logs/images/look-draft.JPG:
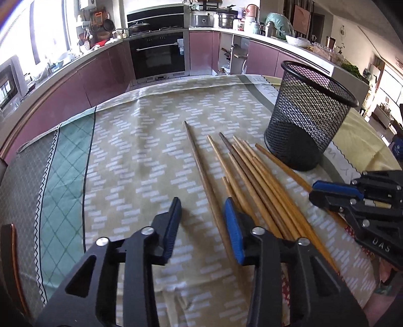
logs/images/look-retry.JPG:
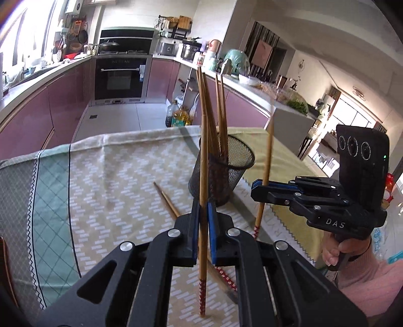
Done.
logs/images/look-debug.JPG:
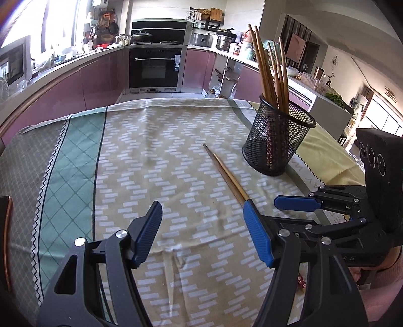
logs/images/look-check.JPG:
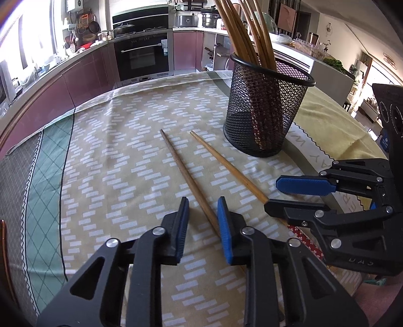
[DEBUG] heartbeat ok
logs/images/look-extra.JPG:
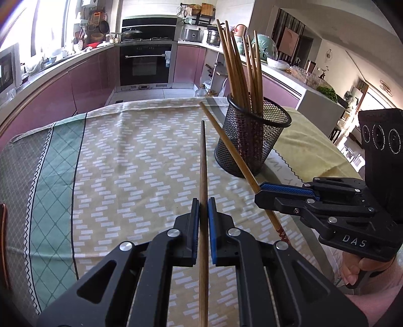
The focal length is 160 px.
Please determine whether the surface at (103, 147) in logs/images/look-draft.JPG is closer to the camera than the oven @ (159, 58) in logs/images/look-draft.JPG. yes
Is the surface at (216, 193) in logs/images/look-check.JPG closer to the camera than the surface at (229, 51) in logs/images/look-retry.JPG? yes
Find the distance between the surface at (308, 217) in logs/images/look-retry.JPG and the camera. ~4.2 inches
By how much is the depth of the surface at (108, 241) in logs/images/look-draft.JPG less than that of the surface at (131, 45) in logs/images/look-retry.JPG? 64.6 inches
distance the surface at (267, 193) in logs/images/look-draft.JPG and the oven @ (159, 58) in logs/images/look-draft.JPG ~91.3 inches
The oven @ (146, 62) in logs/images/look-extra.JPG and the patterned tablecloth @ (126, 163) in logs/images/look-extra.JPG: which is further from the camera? the oven
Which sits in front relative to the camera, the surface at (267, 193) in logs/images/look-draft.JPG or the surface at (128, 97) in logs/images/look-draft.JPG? the surface at (267, 193) in logs/images/look-draft.JPG
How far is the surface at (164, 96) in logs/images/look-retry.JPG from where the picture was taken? ~90.5 inches
